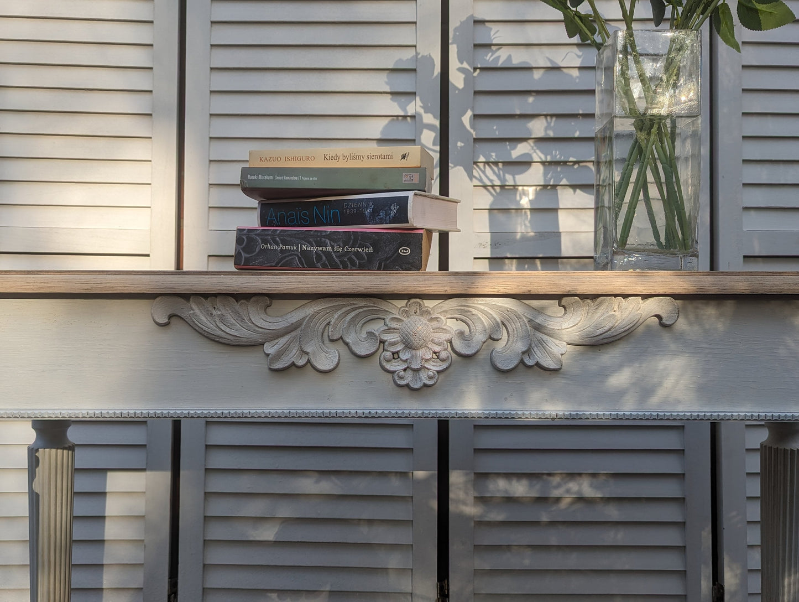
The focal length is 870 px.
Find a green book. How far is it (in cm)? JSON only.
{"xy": [329, 181], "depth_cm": 91.5}
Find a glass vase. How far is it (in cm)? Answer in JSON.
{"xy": [646, 149], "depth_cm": 90.2}
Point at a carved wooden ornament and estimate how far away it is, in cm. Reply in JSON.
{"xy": [416, 328], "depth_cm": 80.0}
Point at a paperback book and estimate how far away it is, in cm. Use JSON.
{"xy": [364, 211], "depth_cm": 90.5}
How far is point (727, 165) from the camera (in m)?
1.308
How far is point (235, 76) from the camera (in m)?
1.346
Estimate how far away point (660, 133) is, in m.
0.904
